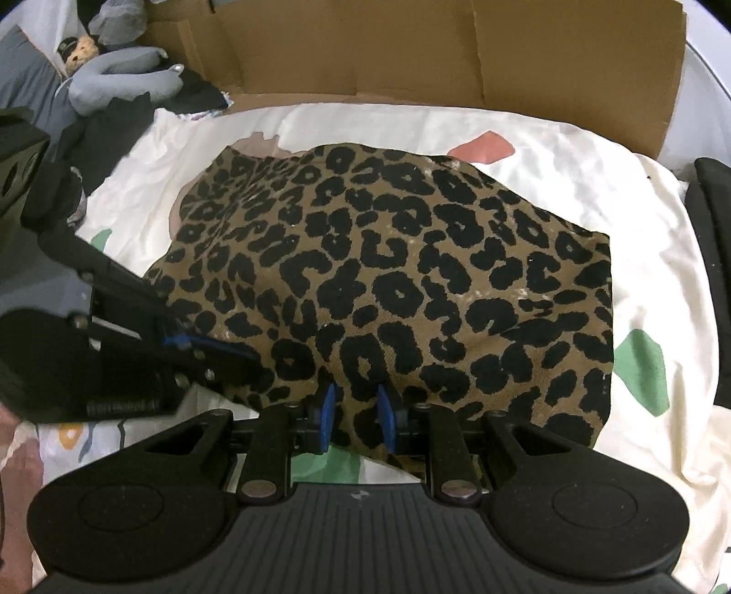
For the log: distance between point (513, 468) and point (257, 280)? Report lengths in centimetres.
=> 17.3
I want to know how far point (546, 438) is from the camera. Report lengths in centimetres.
=> 7.1
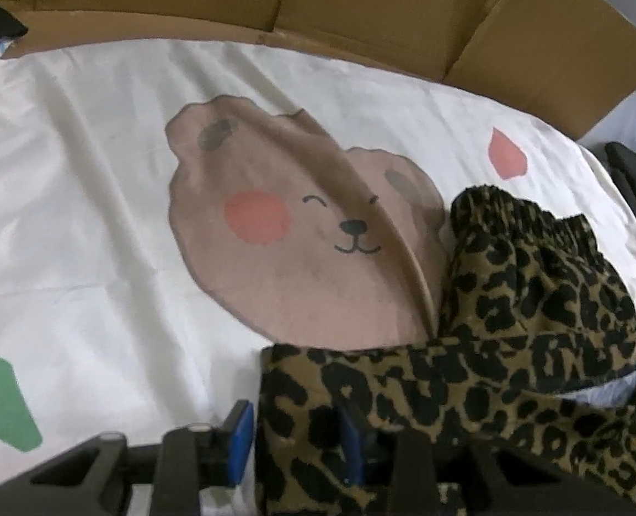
For the log: distance between point (6, 39) and point (461, 384)? Report lengths in centimetres.
=> 47.2
I want to know how far point (388, 360) is from the camera. Report lengths in centimetres.
=> 17.3
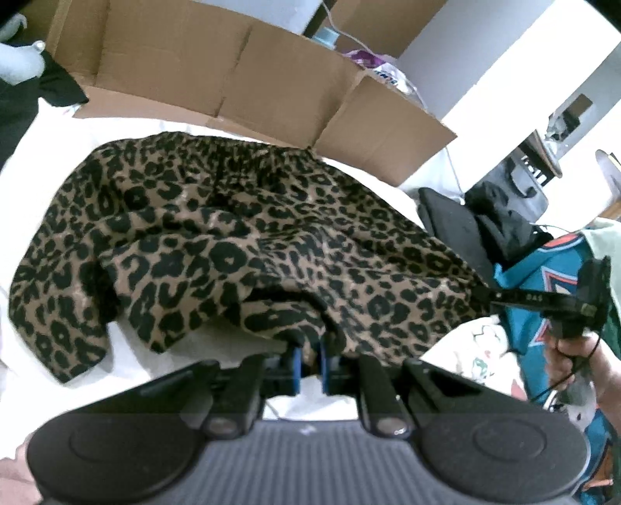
For the log: distance between point (276, 102) and point (106, 99)? Report lengths in centimetres.
=> 34.2
I want to know how far point (267, 97) is from the camera. Report lengths in centimetres.
=> 48.0
